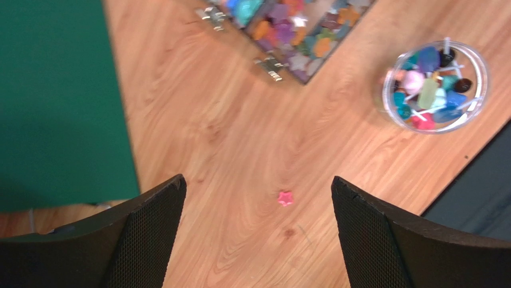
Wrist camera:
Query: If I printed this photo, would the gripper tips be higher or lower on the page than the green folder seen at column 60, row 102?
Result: The gripper tips are lower in the photo.
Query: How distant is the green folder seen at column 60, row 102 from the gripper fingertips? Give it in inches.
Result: Distance is 13.2 in.
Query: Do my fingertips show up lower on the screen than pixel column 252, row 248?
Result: No.
